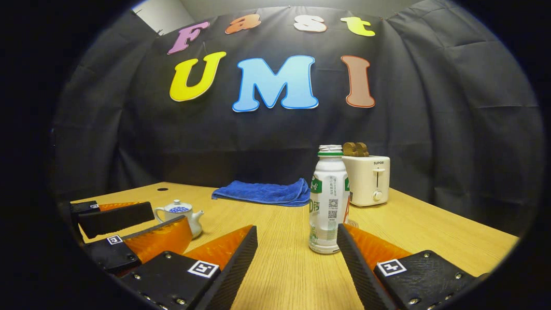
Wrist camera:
The image puts pixel (169, 205) at a depth of 26 cm.
From the lens, pixel (208, 95) is about 67 cm away.
Pixel (209, 234) has a depth from the camera of 28 cm.
Of pixel (352, 253) and pixel (366, 122), the shallower in depth is pixel (352, 253).
The segment joining pixel (366, 122) and pixel (352, 253) has a length of 66 cm.
The camera sees pixel (301, 178) at a depth of 63 cm.
